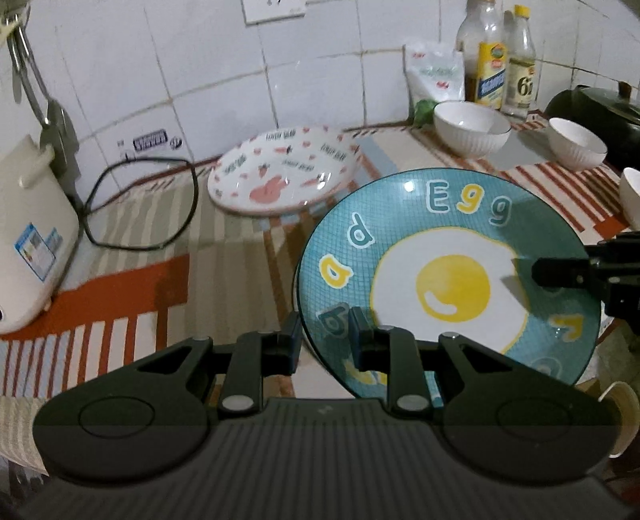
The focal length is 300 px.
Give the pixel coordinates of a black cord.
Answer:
(140,204)

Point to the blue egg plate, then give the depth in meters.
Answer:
(448, 276), 0.187 meters

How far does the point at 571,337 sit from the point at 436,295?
98 mm

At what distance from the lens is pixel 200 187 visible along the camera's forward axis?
40.9 cm

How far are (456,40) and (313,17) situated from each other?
0.26 m

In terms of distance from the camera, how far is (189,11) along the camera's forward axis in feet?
0.94

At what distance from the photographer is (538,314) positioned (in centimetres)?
15.0

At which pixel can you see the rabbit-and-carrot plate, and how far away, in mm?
[284,176], 387 mm

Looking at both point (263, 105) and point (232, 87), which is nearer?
point (232, 87)

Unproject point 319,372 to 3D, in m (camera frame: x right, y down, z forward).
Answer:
(-0.003, 0.096, 0.213)

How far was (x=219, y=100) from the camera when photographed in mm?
400

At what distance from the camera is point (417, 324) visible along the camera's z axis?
170mm

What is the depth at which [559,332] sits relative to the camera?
138 mm

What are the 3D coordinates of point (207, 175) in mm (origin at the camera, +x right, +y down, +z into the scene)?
(-179, -111, 429)

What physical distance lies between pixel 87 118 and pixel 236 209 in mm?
325

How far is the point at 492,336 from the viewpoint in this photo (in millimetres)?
153

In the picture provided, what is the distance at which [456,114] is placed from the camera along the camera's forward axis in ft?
1.32

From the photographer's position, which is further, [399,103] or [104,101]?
[399,103]

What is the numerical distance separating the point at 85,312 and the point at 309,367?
0.920 feet

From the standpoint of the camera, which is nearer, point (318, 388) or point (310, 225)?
point (318, 388)
